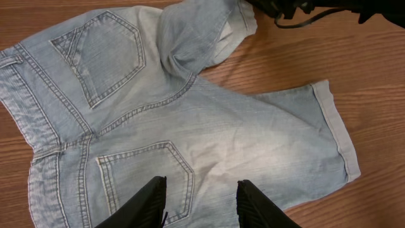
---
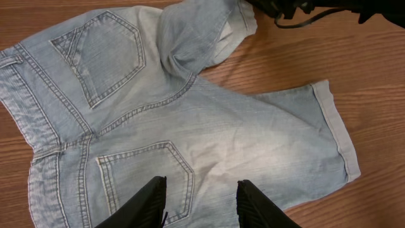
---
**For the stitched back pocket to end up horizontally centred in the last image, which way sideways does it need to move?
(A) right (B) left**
A

